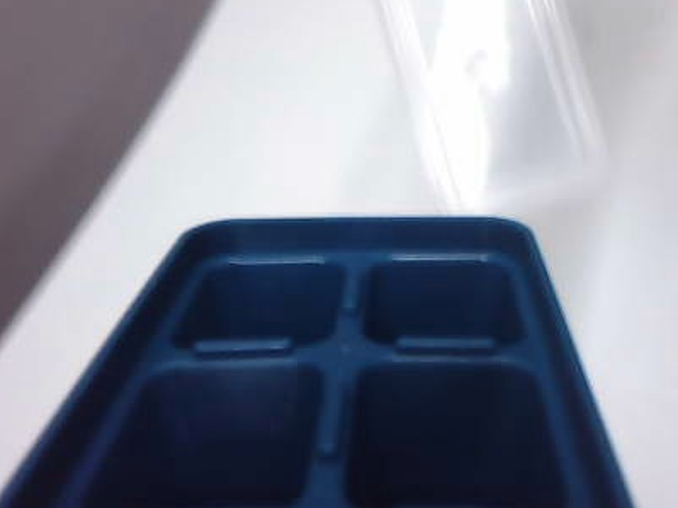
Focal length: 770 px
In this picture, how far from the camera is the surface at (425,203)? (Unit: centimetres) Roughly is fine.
39 centimetres
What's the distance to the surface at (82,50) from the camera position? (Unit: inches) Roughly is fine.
34 inches
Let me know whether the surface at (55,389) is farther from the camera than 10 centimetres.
yes
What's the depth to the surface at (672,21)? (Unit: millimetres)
442 millimetres
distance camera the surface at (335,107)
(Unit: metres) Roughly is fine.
0.46 metres
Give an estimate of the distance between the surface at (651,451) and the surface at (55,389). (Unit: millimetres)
260 millimetres
